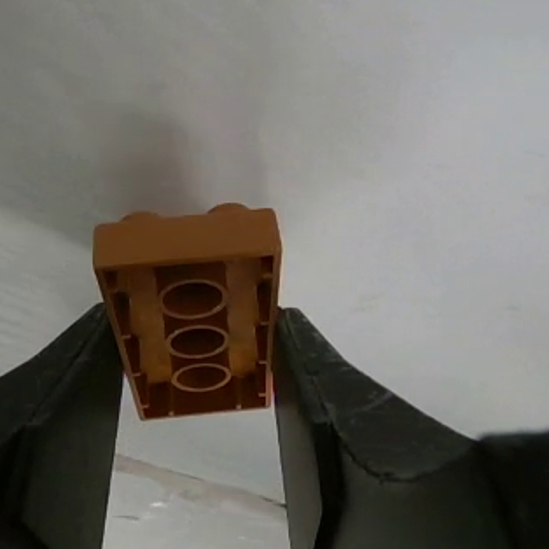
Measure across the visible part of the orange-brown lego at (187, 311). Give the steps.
Actual size ≈ 3.2 cm
Endpoints: (110, 319), (277, 303)
Size in the image = √((277 − 110)² + (319 − 303)²) = 168 px
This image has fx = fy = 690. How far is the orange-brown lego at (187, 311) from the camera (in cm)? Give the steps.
Depth = focal length × actual size / size in the image = 690 × 3.2 / 168 = 13.1 cm
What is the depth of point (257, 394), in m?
0.16
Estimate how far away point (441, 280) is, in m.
0.18
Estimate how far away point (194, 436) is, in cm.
22.0
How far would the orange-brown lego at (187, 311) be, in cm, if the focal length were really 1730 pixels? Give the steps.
Depth = focal length × actual size / size in the image = 1730 × 3.2 / 168 = 33.0 cm
